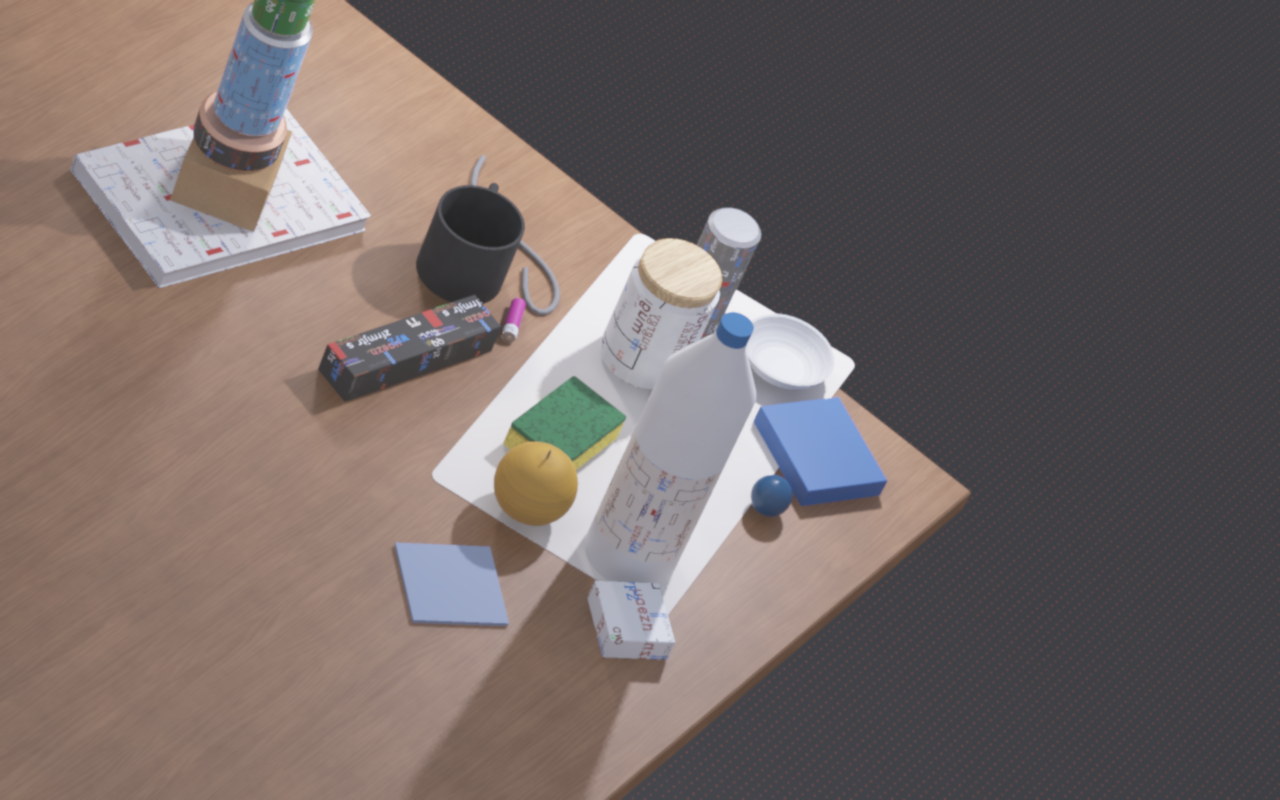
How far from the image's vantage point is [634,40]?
229.23 inches

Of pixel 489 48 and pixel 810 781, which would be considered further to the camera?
pixel 489 48

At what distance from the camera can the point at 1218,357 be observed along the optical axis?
5751mm

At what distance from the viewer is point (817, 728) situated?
5.067 m

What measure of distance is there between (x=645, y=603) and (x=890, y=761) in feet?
3.753

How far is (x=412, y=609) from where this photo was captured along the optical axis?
3920 mm

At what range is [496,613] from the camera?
394.8cm

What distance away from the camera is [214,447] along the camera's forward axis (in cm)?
398.6

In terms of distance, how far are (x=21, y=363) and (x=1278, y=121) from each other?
2630 millimetres

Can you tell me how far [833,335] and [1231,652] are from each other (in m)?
0.641

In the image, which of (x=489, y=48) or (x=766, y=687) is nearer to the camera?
(x=766, y=687)

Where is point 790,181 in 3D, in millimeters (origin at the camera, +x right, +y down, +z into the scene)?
(196, -285, 5724)

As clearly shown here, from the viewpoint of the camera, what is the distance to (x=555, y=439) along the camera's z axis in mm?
4084

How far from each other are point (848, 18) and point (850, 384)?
2.346ft

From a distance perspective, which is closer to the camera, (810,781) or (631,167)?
(810,781)

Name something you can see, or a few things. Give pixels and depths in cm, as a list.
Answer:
- can (259, 77): 406.2 cm
- box (409, 348): 410.1 cm

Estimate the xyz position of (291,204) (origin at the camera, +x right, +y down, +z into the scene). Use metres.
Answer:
(-0.334, -0.187, 4.208)

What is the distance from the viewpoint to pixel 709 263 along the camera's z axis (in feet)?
13.683
